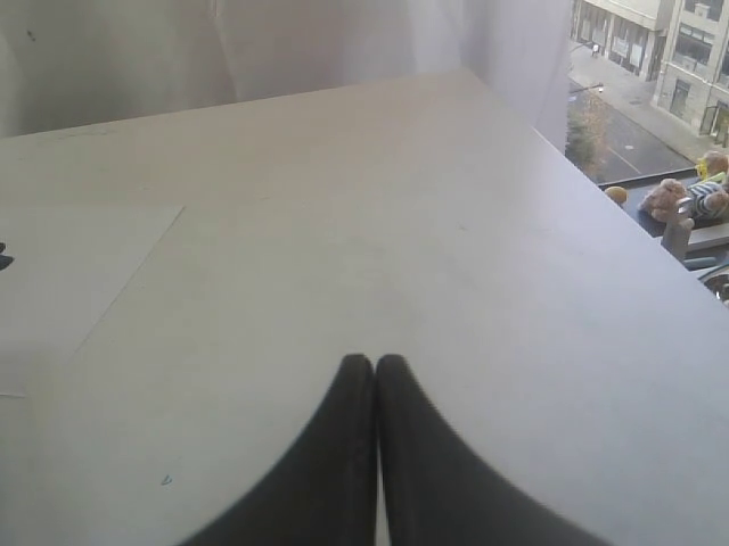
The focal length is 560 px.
1. For this image, is the spot at pixel x=162, y=98 less than 100 cm away from the camera? True or false?
True
2. Say how far the spot at pixel x=579, y=331 is from the spot at pixel x=250, y=188.
The spot at pixel x=579, y=331 and the spot at pixel x=250, y=188 are 31.3 cm apart.
3. Can you tell if the spot at pixel x=710, y=124 is more than 510 cm away from the camera? True or false?
False
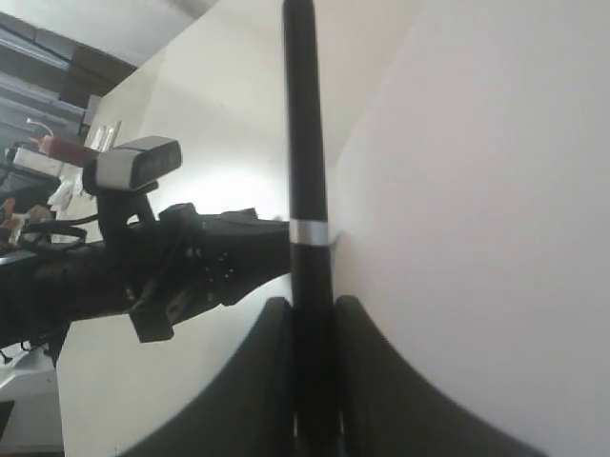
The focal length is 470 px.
4. For this image, is the spot at pixel x=266, y=408 less than 4 cm away from the camera? True or false?
False
5. Say how far the spot at pixel x=562, y=353 is from the spot at pixel x=266, y=274.
The spot at pixel x=562, y=353 and the spot at pixel x=266, y=274 are 18.1 cm apart.
6. Can you tell if the spot at pixel x=562, y=353 is more than 9.6 cm away from the camera? True or false?
True
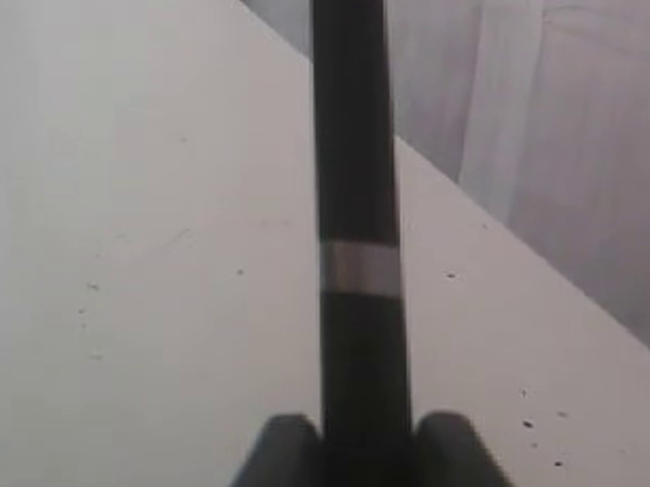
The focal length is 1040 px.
7. For this image, is the spot at pixel x=204, y=329 less than 24 cm away from the camera? True or false?
False
8. Say how far the spot at pixel x=130, y=354 is from the spot at pixel x=217, y=354.
The spot at pixel x=130, y=354 and the spot at pixel x=217, y=354 are 3.3 cm apart.
9. Can you tell if the spot at pixel x=253, y=191 is more than 20 cm away from the camera? True or false?
True
